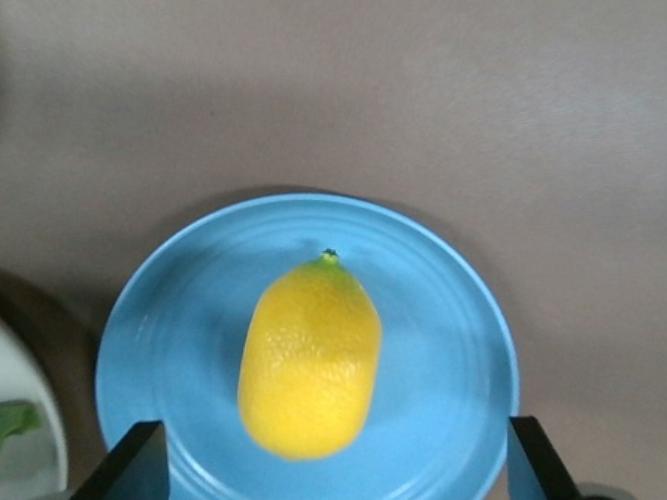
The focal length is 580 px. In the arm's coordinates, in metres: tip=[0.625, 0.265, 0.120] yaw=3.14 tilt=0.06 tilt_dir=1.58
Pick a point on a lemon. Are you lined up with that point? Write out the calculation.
Lemon: at (311, 355)
Going straight down, the gripper lands at: (347, 336)
Error right in the image ≈ -0.014 m
Error up in the image ≈ -0.006 m
Image right, in the arm's axes = (cos(yaw), sin(yaw)) = (cos(3.14), sin(3.14)) = (-1.000, 0.002)
Image up, in the arm's axes = (-sin(yaw), cos(yaw)) = (-0.002, -1.000)
Move = error right × image right + error up × image up = -0.014 × (-1.000, 0.002) + (-0.006) × (-0.002, -1.000) = (0.014, 0.006) m
Target = tip + move = (0.625, 0.265) + (0.014, 0.006) = (0.639, 0.271) m
Distance to move = √(0.014² + 0.006²) = 0.015 m
Lined up (within 0.02 m)? 0.015 < 0.02, so yes
